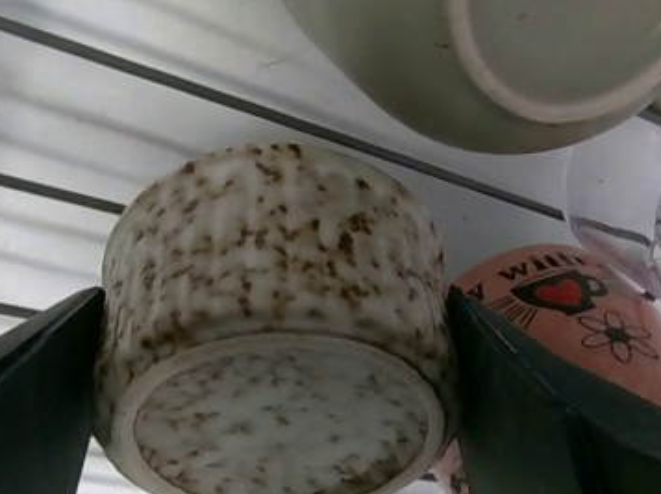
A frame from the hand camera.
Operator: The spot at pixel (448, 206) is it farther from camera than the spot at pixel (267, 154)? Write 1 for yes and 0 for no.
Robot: 1
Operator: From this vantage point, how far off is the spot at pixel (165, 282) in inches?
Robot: 4.4
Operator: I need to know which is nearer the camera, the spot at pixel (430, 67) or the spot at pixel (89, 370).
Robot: spot at pixel (430, 67)
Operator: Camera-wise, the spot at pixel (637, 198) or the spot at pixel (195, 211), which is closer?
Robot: spot at pixel (195, 211)
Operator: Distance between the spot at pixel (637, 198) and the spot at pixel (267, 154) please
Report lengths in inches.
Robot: 3.3
